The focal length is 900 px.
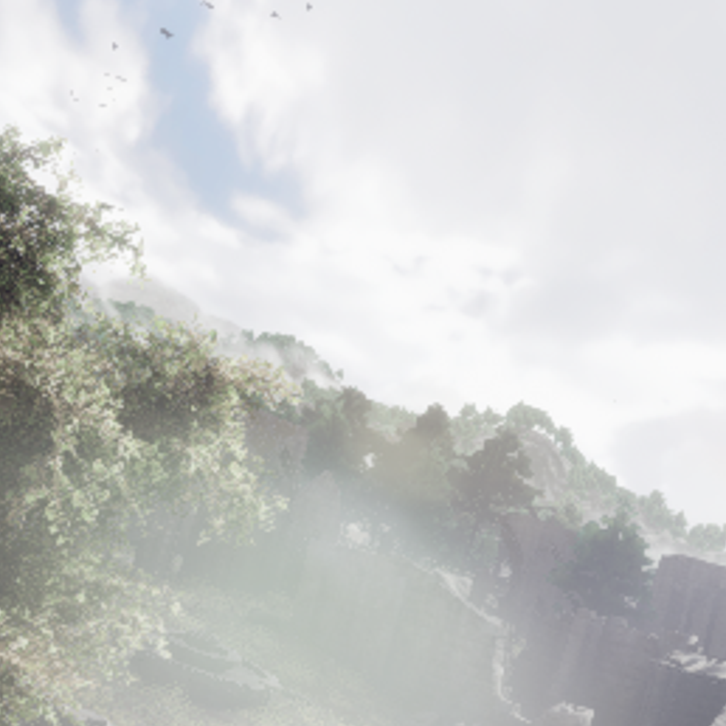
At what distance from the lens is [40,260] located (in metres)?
10.1

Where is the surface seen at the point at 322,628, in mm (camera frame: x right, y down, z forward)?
(-1923, 12914, 41522)

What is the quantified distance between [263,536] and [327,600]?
320 inches

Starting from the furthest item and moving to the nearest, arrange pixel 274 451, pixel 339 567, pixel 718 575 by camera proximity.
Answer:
pixel 718 575
pixel 274 451
pixel 339 567

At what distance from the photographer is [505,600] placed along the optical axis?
61.2 meters

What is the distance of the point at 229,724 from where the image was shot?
26.1m

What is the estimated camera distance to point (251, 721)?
27.2 meters

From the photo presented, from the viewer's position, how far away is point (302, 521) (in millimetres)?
50663

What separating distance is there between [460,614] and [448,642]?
129cm

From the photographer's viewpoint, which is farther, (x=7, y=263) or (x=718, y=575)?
(x=718, y=575)

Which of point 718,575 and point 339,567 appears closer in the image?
point 339,567

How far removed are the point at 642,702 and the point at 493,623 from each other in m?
9.80

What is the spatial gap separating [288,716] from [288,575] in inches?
825

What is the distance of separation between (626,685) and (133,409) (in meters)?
37.1

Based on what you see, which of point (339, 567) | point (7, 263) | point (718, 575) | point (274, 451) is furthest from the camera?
point (718, 575)

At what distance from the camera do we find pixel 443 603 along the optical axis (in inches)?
1493

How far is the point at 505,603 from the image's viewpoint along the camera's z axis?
201ft

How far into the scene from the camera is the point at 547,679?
43.4 metres

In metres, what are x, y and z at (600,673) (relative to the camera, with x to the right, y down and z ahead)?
(11.60, 15.35, 41.88)

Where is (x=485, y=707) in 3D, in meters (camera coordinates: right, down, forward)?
(5.00, 14.20, 34.90)

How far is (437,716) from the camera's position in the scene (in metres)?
33.3

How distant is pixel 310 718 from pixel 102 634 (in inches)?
826
